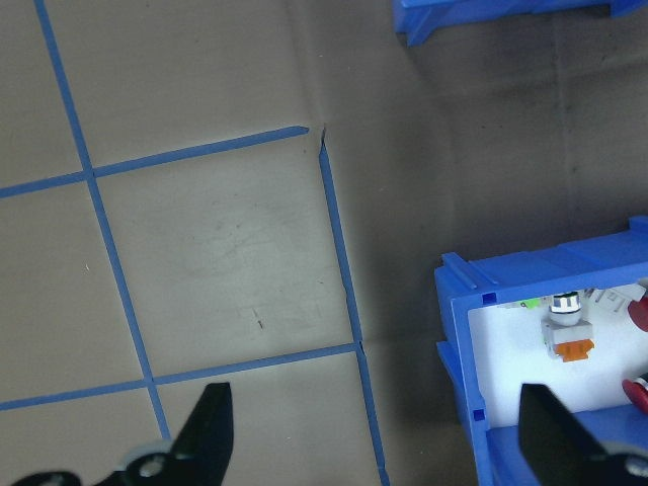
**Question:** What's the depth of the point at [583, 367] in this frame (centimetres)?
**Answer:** 48.3

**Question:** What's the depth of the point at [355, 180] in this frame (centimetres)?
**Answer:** 47.4

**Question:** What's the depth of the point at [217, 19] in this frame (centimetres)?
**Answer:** 44.8

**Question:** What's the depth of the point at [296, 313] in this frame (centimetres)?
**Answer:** 50.5

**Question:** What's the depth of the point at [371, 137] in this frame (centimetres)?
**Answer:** 46.5

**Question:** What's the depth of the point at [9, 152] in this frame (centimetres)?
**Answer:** 48.0

